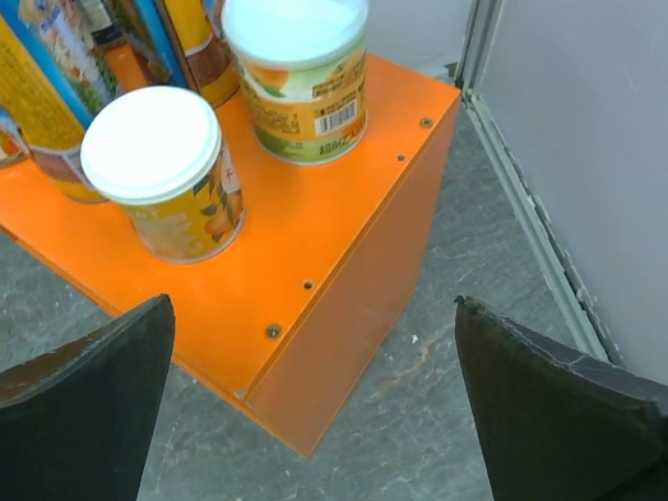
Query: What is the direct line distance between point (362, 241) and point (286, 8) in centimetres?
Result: roughly 13.2 cm
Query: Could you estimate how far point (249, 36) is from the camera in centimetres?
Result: roughly 24.1 cm
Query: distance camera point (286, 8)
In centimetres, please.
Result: roughly 24.6 cm
